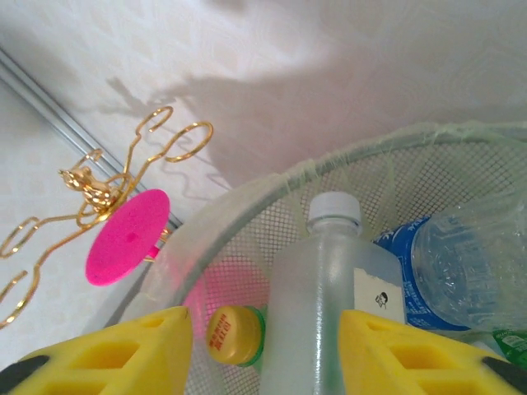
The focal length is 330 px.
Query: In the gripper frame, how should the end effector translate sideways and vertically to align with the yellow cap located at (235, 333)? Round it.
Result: Shift 2 centimeters to the left and 6 centimeters down.
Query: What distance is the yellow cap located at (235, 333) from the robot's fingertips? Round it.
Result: Close to 9 centimeters.
